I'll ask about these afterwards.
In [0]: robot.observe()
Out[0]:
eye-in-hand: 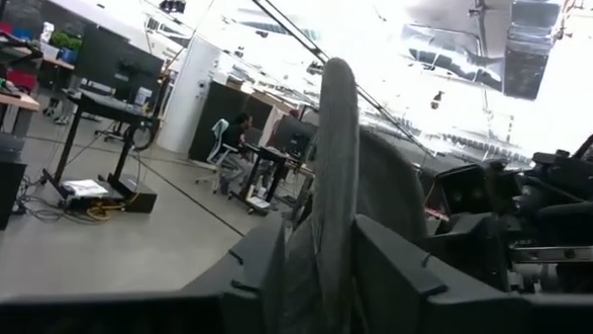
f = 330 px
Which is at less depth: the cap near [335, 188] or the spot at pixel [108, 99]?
cap near [335, 188]
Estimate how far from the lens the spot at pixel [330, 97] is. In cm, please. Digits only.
10.1
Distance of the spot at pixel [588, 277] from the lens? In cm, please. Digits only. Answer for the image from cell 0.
18.8
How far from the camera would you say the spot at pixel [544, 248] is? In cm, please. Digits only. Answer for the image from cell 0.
19.6
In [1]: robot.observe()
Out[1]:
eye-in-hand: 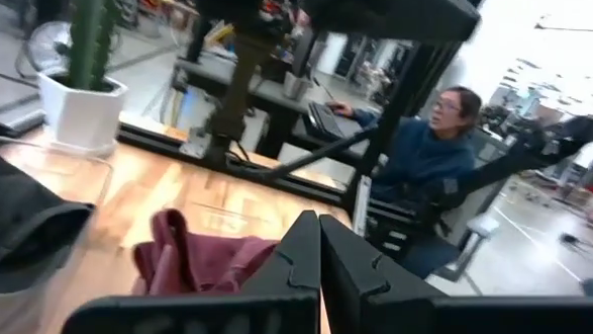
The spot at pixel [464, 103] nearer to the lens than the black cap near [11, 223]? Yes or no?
No
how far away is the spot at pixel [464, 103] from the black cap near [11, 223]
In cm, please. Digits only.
134.0
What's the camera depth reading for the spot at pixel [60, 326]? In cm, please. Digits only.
32.0
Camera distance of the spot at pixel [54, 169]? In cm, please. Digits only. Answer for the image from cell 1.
59.8
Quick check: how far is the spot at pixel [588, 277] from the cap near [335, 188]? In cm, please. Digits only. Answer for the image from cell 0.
19.0
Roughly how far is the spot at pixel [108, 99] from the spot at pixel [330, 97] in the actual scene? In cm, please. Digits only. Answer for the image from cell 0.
283.2
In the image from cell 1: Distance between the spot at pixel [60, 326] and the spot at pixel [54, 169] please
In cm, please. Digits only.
38.5
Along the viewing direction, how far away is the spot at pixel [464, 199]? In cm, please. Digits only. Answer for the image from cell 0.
22.0
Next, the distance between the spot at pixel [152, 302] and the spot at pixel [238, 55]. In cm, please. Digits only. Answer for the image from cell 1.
63.2
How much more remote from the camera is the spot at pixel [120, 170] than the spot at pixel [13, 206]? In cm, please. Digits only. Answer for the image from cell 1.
25.6
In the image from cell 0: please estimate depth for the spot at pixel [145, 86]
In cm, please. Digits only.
268.8
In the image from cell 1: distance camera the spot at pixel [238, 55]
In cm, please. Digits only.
61.9
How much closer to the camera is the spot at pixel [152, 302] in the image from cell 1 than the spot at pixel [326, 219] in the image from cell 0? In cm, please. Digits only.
6.1
